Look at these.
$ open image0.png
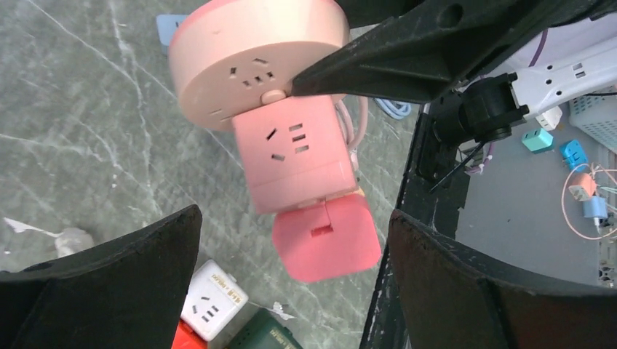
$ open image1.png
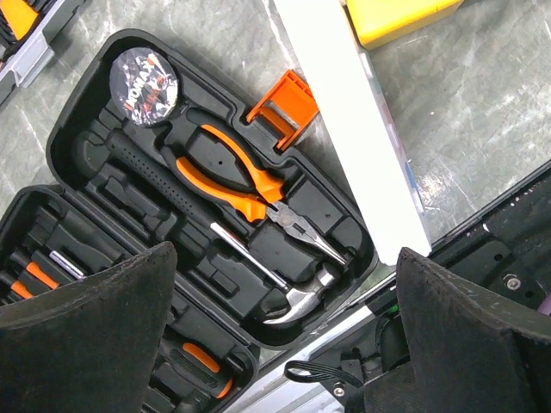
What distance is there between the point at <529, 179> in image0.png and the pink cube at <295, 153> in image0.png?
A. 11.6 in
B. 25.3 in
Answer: B
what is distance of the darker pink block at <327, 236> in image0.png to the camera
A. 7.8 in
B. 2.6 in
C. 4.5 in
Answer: A
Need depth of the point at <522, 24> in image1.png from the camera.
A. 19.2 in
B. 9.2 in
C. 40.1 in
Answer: B
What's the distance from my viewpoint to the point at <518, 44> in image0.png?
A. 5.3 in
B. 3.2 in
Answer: A
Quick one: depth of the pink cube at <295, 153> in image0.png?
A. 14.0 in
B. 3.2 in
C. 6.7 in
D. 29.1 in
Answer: C
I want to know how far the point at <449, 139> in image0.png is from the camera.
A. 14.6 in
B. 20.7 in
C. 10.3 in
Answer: B
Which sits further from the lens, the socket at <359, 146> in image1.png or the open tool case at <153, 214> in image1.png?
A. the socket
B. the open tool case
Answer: B
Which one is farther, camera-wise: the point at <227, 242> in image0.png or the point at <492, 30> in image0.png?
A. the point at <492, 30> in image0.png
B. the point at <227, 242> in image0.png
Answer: B
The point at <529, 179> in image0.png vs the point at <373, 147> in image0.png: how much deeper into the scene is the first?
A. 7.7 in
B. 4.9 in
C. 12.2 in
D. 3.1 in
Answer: B
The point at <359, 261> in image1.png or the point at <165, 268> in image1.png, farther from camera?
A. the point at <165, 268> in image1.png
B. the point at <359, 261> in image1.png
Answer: B
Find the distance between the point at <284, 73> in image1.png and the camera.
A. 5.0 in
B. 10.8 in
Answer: B
